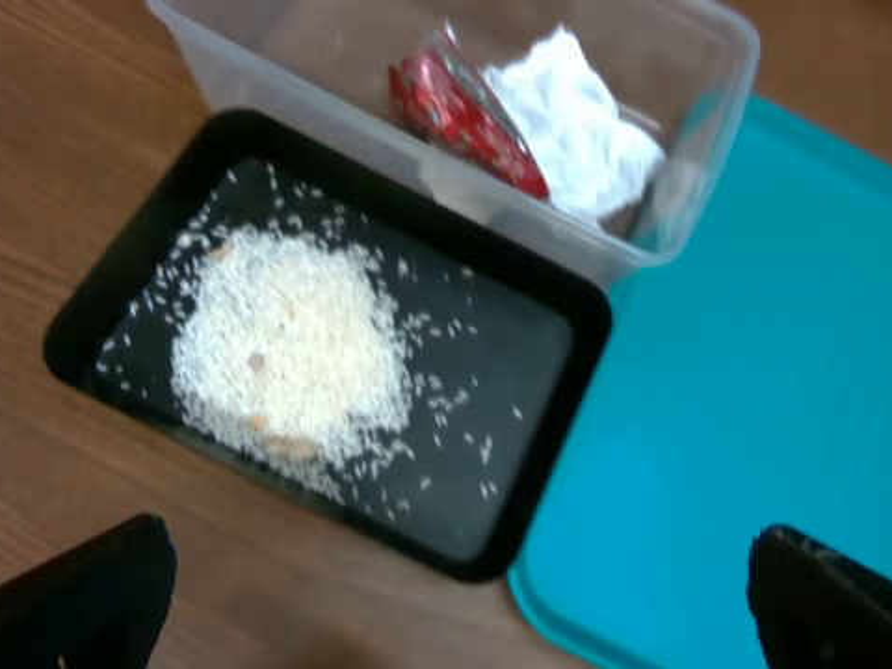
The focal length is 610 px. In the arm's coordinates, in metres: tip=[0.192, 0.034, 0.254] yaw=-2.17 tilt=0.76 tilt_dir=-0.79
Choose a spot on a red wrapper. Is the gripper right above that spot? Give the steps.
Red wrapper: at (445, 99)
Spot straight below the gripper: (381, 525)
Error right in the picture ≈ 0.026 m
Error up in the picture ≈ 0.258 m
Picture right, in the arm's axes = (cos(yaw), sin(yaw)) = (cos(-2.17), sin(-2.17)) = (-0.564, -0.826)
Picture up, in the arm's axes = (-sin(yaw), cos(yaw)) = (0.826, -0.564)
Move = error right × picture right + error up × picture up = 0.026 × (-0.564, -0.826) + 0.258 × (0.826, -0.564) = (0.198, -0.167) m
New position = tip + move = (0.192, 0.034) + (0.198, -0.167) = (0.390, -0.133) m
Length of the move = √(0.198² + (-0.167)²) = 0.259 m
Lined up (within 0.02 m)? 0.259 ≥ 0.02, so no
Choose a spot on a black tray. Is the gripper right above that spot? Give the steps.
Black tray: at (489, 285)
Spot straight below the gripper: (381, 525)
Error right in the picture ≈ 0.064 m
Error up in the picture ≈ 0.150 m
Picture right, in the arm's axes = (cos(yaw), sin(yaw)) = (cos(-2.17), sin(-2.17)) = (-0.564, -0.826)
Picture up, in the arm's axes = (-sin(yaw), cos(yaw)) = (0.826, -0.564)
Move = error right × picture right + error up × picture up = 0.064 × (-0.564, -0.826) + 0.150 × (0.826, -0.564) = (0.088, -0.137) m
New position = tip + move = (0.192, 0.034) + (0.088, -0.137) = (0.280, -0.103) m
Length of the move = √(0.088² + (-0.137)²) = 0.163 m
Lined up (within 0.02 m)? 0.163 ≥ 0.02, so no
